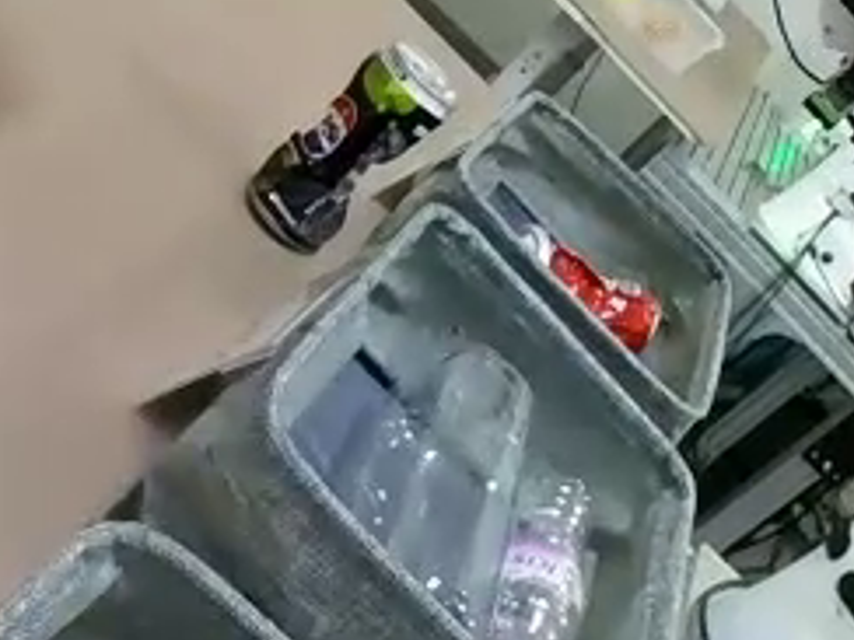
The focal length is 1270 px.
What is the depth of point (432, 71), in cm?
71.2
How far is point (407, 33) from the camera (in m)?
1.079
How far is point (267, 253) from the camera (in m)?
0.712
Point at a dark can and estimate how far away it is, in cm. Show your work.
Pixel: (397, 96)
Edge pixels: (269, 229), (435, 63)
Apparent size = √((435 − 269)² + (229 − 63)²) = 235 px
Actual size ≈ 13.6 cm
Depth = focal length × actual size / apparent size = 1270 × 13.6 / 235 = 73.5 cm
